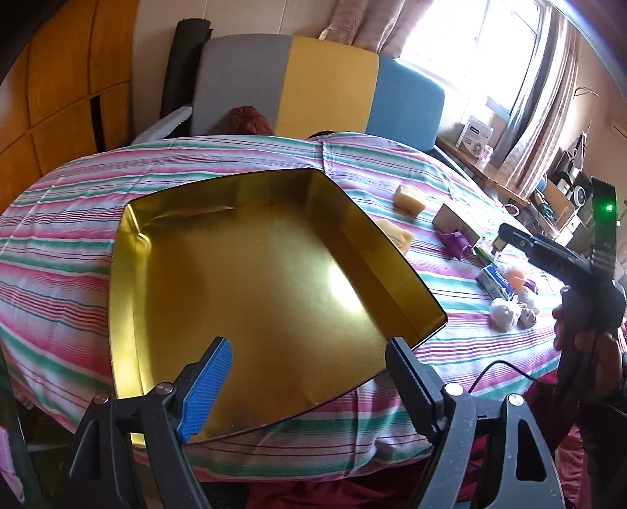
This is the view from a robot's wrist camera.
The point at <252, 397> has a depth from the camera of 6.9 inches.
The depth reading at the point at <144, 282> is 8.7 inches.
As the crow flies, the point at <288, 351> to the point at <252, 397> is 2.1 inches.
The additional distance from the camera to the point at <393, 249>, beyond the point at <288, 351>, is 1.4 inches.
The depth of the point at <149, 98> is 33.2 inches.
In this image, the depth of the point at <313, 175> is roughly 13.1 inches.
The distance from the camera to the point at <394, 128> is 35.0 inches.
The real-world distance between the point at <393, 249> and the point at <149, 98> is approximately 58.3 inches.
